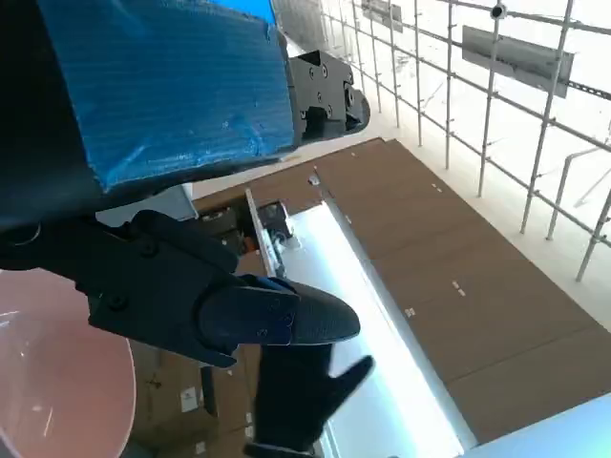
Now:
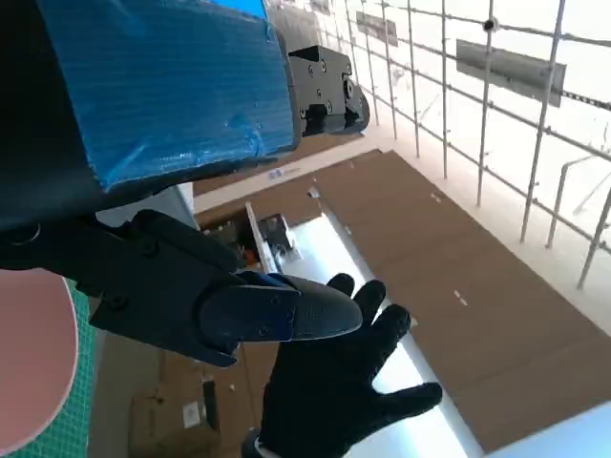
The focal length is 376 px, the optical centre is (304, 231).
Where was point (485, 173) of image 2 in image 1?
[487, 163]
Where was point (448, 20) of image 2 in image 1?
[455, 6]
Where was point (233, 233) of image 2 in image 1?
[232, 219]
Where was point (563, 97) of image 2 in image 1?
[570, 88]
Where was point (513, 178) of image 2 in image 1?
[515, 170]
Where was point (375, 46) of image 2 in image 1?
[380, 31]
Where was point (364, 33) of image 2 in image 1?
[368, 18]
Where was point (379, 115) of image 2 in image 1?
[382, 103]
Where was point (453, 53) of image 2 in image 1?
[459, 41]
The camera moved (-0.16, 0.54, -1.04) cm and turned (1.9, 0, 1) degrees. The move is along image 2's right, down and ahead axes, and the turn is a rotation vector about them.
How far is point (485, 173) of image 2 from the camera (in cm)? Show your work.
In image 1: (487, 163)
Lens distortion: small
Corrected for the turn = (487, 163) rotated by (-1.9, 0, -1) degrees = (485, 173)
Parallax in x = 485 - 485 = 0 px, too small to triangulate
Depth: about 322.5 cm
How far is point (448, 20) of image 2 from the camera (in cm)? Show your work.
In image 1: (455, 6)
Lens distortion: small
Corrected for the turn = (455, 6) rotated by (-1.9, 0, -1) degrees = (448, 20)
Parallax in x = 448 - 448 = 0 px, too small to triangulate
Depth: about 305.3 cm
